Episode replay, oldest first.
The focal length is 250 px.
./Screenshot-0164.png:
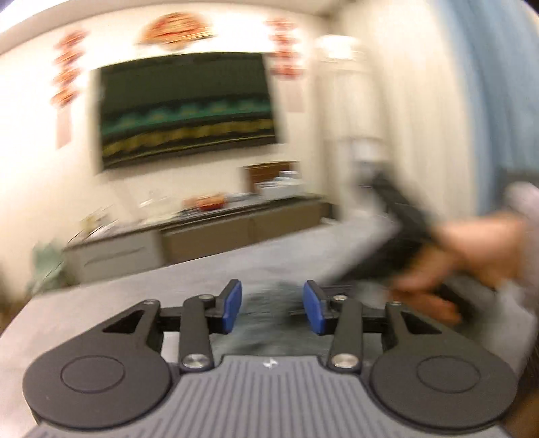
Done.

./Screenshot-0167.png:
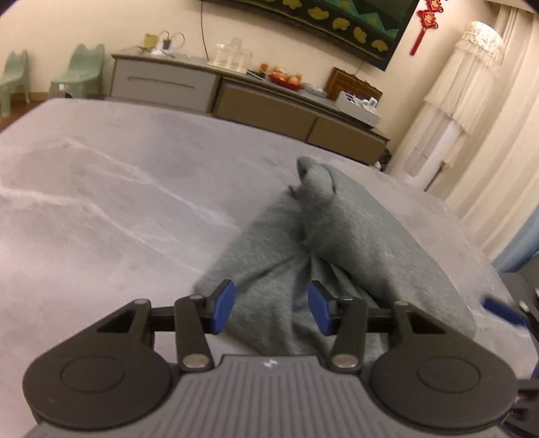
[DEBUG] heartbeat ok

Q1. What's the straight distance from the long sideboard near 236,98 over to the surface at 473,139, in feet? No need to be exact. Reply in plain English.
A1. A straight line from the long sideboard near 236,98 to the surface at 473,139 would be 6ft long.

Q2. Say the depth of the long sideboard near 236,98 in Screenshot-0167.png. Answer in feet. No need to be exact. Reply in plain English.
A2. The camera's distance to the long sideboard near 236,98 in Screenshot-0167.png comes out to 4ft.

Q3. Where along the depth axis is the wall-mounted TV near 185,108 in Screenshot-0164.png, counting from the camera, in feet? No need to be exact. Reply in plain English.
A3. The wall-mounted TV near 185,108 in Screenshot-0164.png lies at roughly 5ft from the camera.

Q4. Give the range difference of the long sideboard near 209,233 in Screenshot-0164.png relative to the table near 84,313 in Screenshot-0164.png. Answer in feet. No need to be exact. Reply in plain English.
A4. Depth-wise, the long sideboard near 209,233 in Screenshot-0164.png exceeds the table near 84,313 in Screenshot-0164.png by 3ft.

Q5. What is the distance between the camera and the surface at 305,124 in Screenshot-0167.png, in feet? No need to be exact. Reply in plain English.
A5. The surface at 305,124 in Screenshot-0167.png is at a depth of 4ft.

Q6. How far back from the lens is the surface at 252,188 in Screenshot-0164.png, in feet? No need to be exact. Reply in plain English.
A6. The range from the camera to the surface at 252,188 in Screenshot-0164.png is 6ft.

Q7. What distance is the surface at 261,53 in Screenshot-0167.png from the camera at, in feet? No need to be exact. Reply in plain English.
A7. The scene depth at the surface at 261,53 in Screenshot-0167.png is 4ft.

